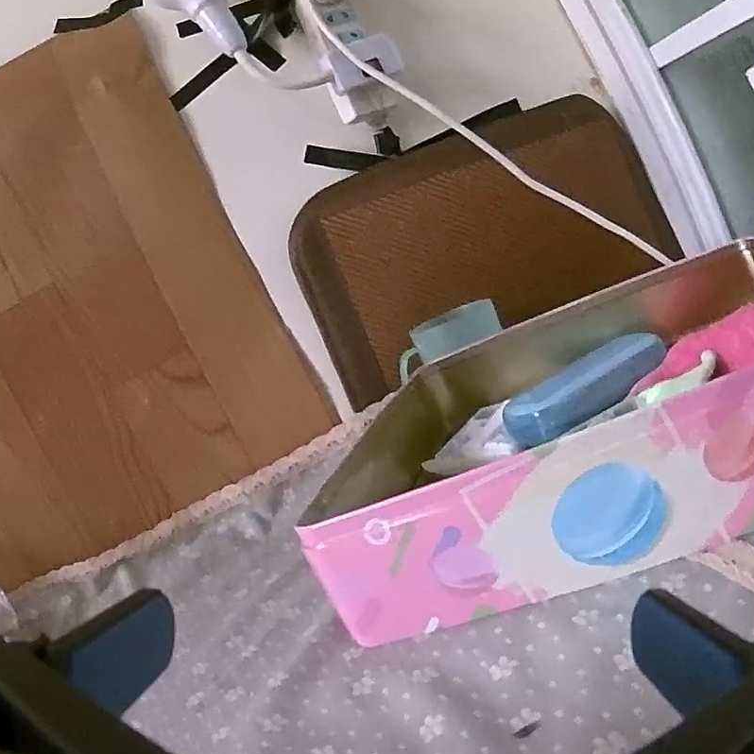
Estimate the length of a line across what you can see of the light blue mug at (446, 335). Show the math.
Real span ≈ 9.4 cm
Edge pixels: (400, 361), (494, 309)
Span in pixels = √((494 − 400)² + (361 − 309)²) = 107 px
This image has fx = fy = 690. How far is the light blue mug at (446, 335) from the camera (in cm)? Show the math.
Distance from the camera = focal length × real span / span in pixels = 690 × 9.4 / 107 = 60.6 cm
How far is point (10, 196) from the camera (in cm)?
54.8
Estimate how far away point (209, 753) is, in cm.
28.3
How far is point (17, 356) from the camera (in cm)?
57.7
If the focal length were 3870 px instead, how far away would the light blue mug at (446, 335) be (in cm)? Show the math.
Distance from the camera = focal length × real span / span in pixels = 3870 × 9.4 / 107 = 340.0 cm
